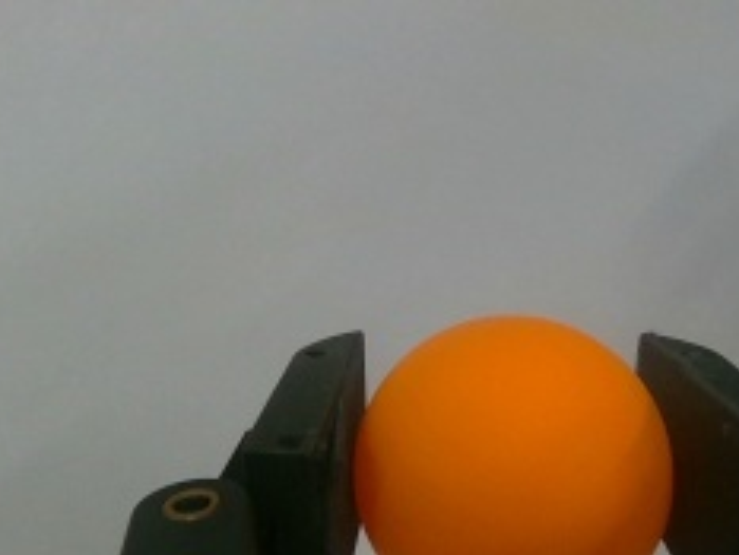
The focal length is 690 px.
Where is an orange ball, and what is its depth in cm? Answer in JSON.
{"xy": [512, 467], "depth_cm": 7.9}
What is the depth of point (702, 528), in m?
0.086
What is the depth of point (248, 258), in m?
0.212
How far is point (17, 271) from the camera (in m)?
0.194
